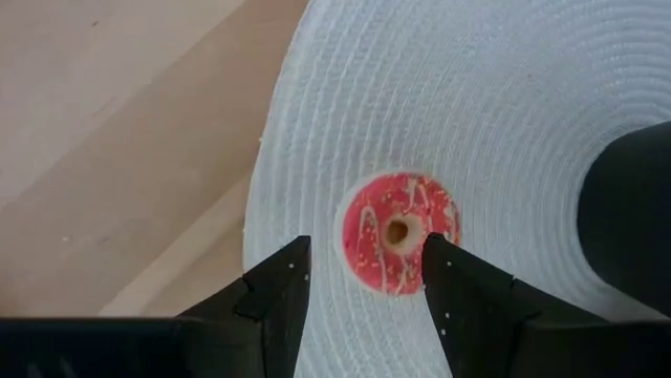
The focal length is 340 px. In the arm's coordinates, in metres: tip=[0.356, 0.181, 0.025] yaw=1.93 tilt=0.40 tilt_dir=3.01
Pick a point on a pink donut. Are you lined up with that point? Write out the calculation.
Pink donut: pixel (398, 231)
Going straight down, the gripper lands at: (361, 246)
Gap right in the picture ≈ 0.014 m
Gap up in the picture ≈ 0.005 m
Picture right, in the arm's axes = (cos(yaw), sin(yaw)) = (cos(1.93), sin(1.93)) = (-0.352, 0.936)
Picture up, in the arm's axes = (-sin(yaw), cos(yaw)) = (-0.936, -0.352)
Move = gap right * picture right + gap up * picture up = 0.014 * (-0.352, 0.936) + 0.005 * (-0.936, -0.352) = (-0.010, 0.011) m
New position = tip + move = (0.356, 0.181) + (-0.010, 0.011) = (0.346, 0.192) m
Distance to move = sqrt((-0.010)^2 + 0.011^2) = 0.015 m
Lined up (within 0.02 m)? 0.015 < 0.02, so yes
